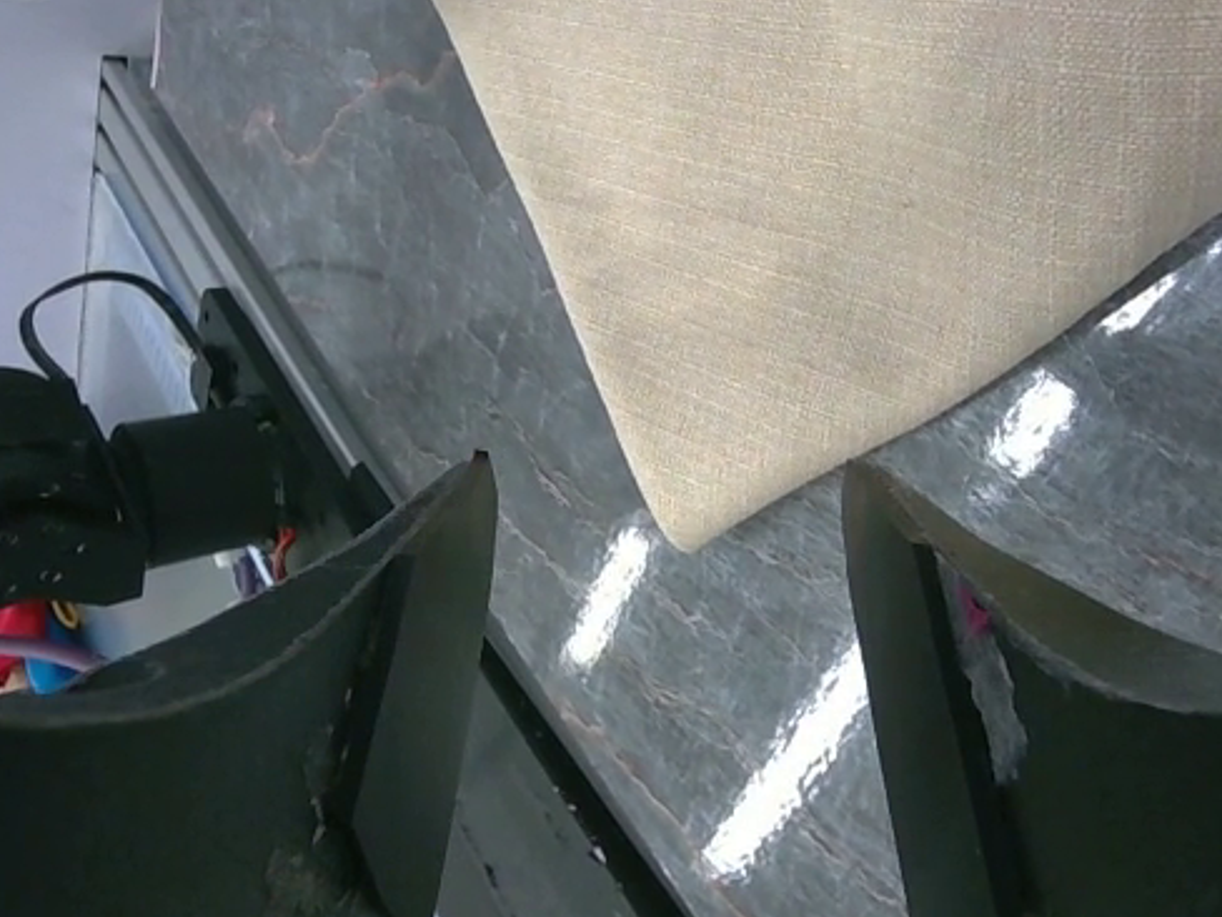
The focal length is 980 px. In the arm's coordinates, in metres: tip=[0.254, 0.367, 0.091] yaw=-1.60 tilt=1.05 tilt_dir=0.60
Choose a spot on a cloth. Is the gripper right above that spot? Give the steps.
Cloth: pixel (867, 48)
Going straight down, the gripper lands at: (913, 430)
Offset right in the picture ≈ -0.009 m
Offset up in the picture ≈ 0.076 m
Picture right, in the arm's axes = (cos(yaw), sin(yaw)) = (cos(-1.60), sin(-1.60)) = (-0.029, -1.000)
Picture up, in the arm's axes = (-sin(yaw), cos(yaw)) = (1.000, -0.029)
Move = offset right × picture right + offset up × picture up = -0.009 × (-0.029, -1.000) + 0.076 × (1.000, -0.029) = (0.076, 0.007) m
Target = tip + move = (0.254, 0.367) + (0.076, 0.007) = (0.330, 0.374) m
Length of the move = √(0.076² + 0.007²) = 0.076 m
Lined up (within 0.02 m)? 0.076 ≥ 0.02, so no
